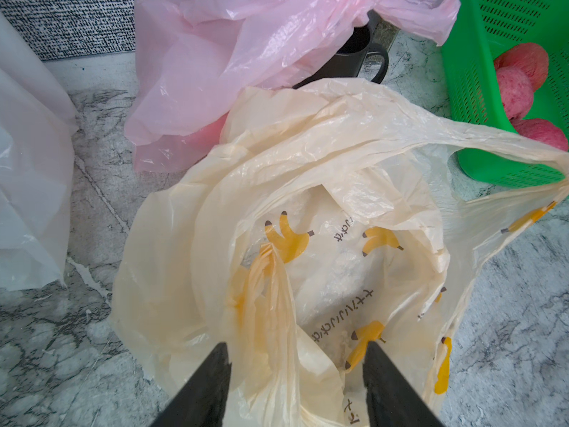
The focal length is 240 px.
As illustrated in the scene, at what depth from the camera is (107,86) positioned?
0.31 metres

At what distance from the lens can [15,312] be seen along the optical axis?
220mm

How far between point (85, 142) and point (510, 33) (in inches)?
27.63

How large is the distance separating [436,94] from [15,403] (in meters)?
0.60

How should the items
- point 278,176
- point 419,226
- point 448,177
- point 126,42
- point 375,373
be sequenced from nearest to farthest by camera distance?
point 375,373, point 278,176, point 419,226, point 448,177, point 126,42

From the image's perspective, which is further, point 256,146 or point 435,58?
point 435,58

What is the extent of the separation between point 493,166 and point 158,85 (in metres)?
0.37

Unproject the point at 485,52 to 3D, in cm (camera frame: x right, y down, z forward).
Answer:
(24.4, -18.2, 28.2)

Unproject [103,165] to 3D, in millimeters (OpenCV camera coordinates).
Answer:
(-202, -50, 275)

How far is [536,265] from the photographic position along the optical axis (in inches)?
11.82

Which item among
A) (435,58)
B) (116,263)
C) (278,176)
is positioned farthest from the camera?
(435,58)

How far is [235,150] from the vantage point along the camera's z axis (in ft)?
0.52

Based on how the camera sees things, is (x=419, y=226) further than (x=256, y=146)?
Yes

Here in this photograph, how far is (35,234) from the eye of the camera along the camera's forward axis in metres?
0.18

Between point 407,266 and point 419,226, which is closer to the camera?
point 419,226

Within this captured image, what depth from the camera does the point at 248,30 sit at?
0.17 m

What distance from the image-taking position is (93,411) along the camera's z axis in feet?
0.66

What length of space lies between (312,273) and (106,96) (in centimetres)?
32.1

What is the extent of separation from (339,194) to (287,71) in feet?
0.32

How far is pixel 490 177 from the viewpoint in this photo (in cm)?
31.0

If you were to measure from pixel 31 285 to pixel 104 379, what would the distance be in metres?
0.09

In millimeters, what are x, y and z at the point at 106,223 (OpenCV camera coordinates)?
(-185, 10, 255)

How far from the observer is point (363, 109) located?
17.2 centimetres
